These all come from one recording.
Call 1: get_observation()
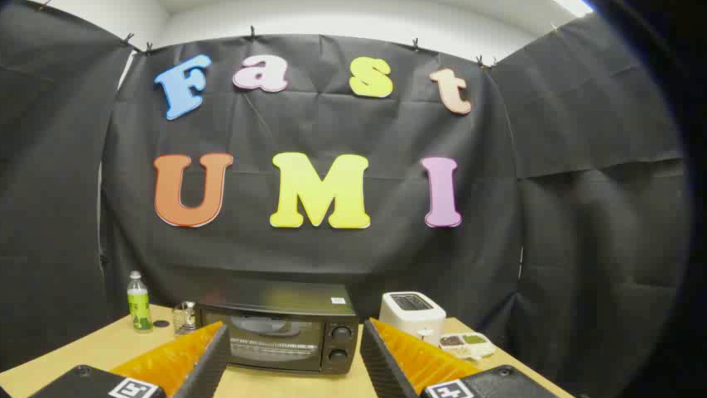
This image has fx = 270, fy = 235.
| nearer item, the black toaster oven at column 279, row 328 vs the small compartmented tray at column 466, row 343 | the black toaster oven |
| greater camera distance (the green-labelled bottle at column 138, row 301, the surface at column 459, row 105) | the surface at column 459, row 105 |
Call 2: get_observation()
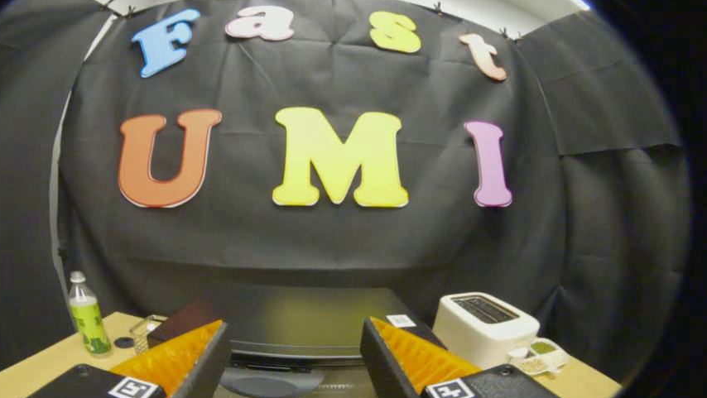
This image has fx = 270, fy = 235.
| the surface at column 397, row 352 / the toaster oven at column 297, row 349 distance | 0.169m |
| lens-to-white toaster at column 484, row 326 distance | 0.327m |
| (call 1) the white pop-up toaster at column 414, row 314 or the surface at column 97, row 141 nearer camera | the white pop-up toaster at column 414, row 314 |
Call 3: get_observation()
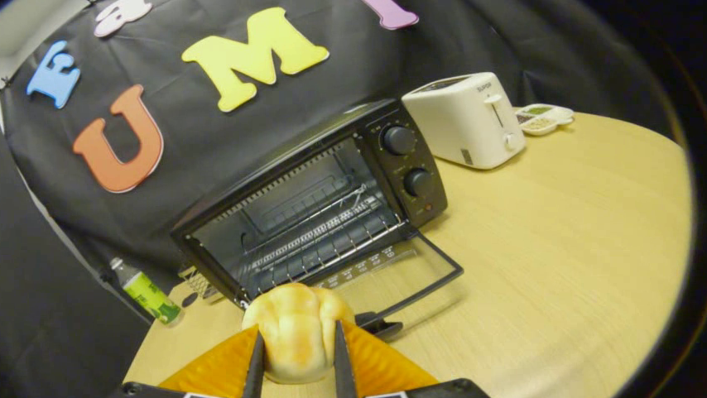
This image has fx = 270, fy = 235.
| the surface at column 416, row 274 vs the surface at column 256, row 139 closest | the surface at column 416, row 274 |
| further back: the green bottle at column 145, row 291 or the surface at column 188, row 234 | the green bottle at column 145, row 291 |
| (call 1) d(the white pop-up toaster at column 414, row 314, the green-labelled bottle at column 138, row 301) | 0.710m |
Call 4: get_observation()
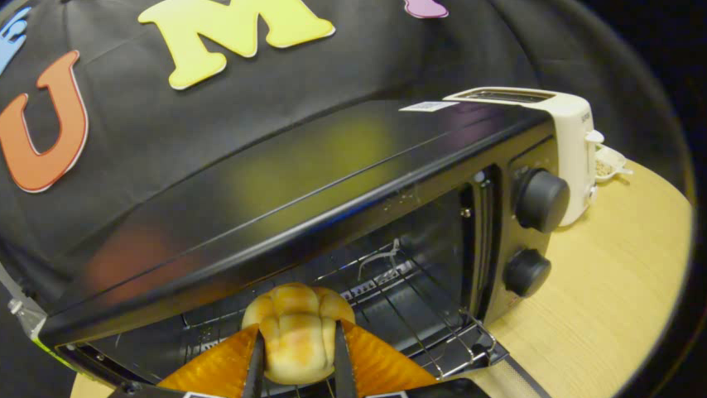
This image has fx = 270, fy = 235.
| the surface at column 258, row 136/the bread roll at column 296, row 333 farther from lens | the surface at column 258, row 136 |
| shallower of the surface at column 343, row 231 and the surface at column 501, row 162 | the surface at column 343, row 231 |
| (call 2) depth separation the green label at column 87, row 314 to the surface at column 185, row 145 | 0.351m |
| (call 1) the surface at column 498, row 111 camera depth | 1.102m |
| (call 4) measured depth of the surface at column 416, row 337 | 0.182m |
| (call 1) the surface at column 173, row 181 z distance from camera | 0.812m |
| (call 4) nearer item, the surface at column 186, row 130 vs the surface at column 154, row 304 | the surface at column 154, row 304 |
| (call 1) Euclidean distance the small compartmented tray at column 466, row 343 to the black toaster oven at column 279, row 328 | 0.522m |
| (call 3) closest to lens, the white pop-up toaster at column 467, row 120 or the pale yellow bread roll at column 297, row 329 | the pale yellow bread roll |
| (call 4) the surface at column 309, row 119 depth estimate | 0.452m |
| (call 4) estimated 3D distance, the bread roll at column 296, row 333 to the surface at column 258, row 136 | 0.398m |
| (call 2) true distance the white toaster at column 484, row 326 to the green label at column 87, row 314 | 0.676m |
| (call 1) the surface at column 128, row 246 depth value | 0.721m |
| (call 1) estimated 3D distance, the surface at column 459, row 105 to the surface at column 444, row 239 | 0.686m |
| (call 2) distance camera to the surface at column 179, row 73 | 0.602m |
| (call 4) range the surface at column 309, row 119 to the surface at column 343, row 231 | 0.415m |
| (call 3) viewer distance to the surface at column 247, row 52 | 0.610m |
